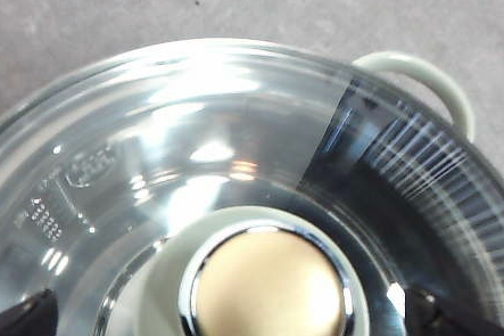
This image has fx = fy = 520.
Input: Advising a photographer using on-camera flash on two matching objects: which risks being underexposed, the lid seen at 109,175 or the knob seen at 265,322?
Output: the lid
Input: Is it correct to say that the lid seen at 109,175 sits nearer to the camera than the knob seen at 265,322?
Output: no
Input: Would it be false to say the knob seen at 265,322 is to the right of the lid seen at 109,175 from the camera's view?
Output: no
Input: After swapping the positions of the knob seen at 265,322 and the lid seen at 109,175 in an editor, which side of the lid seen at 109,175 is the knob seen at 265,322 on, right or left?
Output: left
